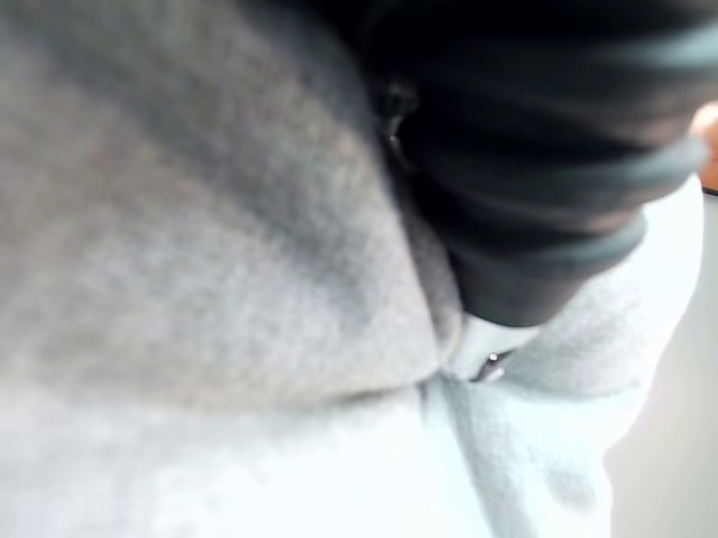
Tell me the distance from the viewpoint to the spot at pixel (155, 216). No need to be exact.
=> Looks like 0.05 m.
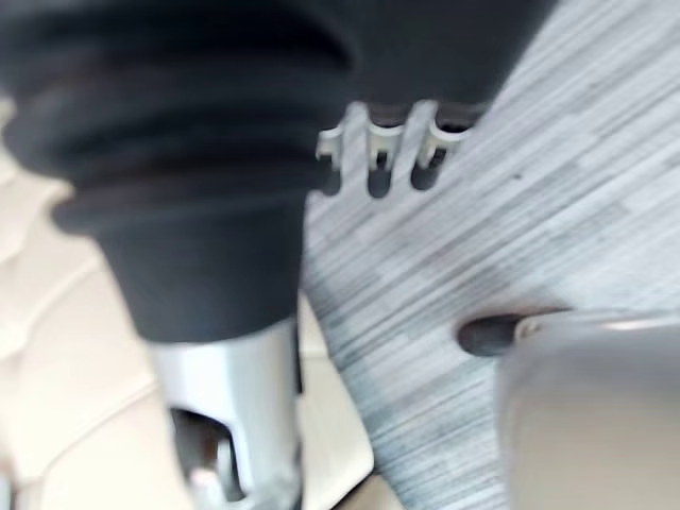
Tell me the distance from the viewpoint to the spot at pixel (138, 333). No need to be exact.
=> Looks like 0.06 m.
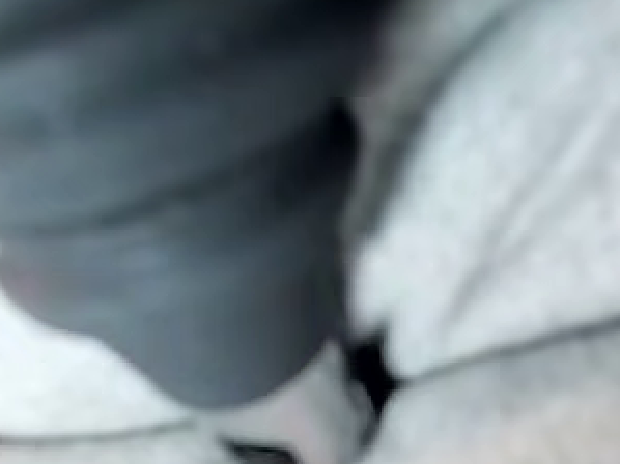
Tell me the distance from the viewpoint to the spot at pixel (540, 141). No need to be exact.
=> Looks like 0.08 m.
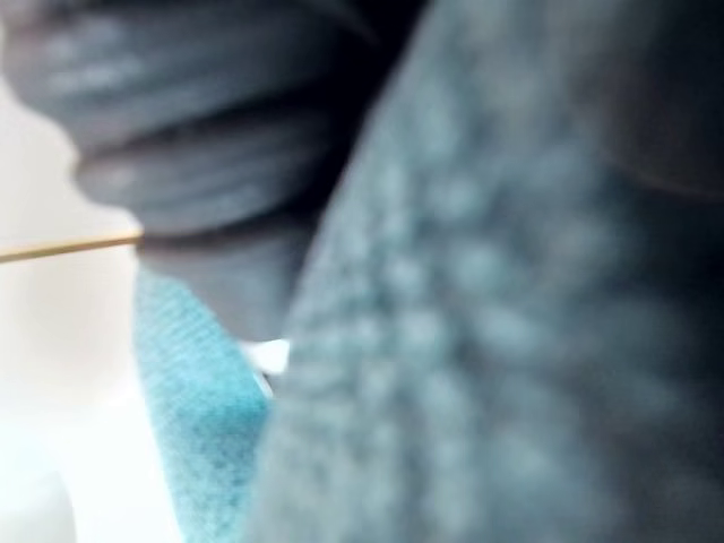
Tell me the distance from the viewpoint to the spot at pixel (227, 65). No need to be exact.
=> Looks like 0.04 m.
